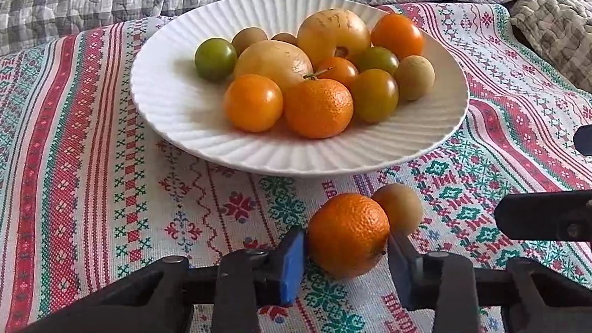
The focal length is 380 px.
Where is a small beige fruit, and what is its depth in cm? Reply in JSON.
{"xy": [398, 208], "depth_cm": 17.2}
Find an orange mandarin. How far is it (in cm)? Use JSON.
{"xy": [349, 234], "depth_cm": 14.2}
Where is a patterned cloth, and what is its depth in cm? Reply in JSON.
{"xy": [55, 158], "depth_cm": 17.3}
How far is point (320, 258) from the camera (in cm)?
14.7
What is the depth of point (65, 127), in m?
0.195
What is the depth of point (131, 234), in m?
0.151
